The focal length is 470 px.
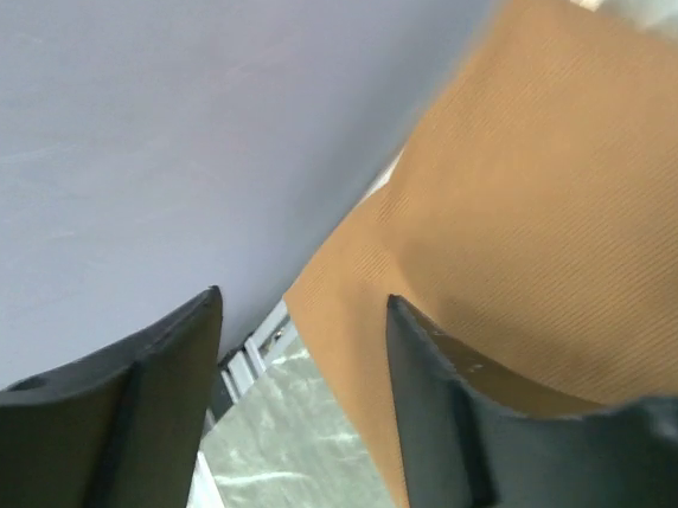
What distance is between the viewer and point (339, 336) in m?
0.21

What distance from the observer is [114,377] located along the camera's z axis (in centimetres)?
7.8

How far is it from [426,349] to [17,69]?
0.14 m

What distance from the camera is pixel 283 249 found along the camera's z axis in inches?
11.61

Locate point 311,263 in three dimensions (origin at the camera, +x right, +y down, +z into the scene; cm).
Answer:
(-1.3, 0.5, 22.3)

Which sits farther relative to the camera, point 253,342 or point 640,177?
point 253,342

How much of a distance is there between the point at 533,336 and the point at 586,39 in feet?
0.31

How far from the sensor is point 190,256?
0.25 metres

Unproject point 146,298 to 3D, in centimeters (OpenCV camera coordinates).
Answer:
(-11.3, 2.6, 26.7)

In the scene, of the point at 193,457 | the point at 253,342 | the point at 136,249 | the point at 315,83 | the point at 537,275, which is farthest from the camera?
the point at 253,342

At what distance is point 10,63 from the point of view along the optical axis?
0.13 m

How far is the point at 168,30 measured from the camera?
149mm

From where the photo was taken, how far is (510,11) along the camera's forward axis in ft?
0.49

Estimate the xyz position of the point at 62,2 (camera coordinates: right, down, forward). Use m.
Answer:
(-0.079, -0.072, 0.128)

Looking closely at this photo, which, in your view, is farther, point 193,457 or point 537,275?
point 537,275

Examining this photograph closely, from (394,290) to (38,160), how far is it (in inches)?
5.65

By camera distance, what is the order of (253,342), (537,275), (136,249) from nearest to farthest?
(537,275) < (136,249) < (253,342)

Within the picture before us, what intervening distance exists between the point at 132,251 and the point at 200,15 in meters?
0.12

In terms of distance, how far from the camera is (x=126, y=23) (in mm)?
141

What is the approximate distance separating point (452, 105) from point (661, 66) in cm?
6.0

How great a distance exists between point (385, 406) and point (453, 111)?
0.395 feet

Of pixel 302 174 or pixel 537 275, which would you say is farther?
pixel 302 174

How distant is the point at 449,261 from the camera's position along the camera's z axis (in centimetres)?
17.5
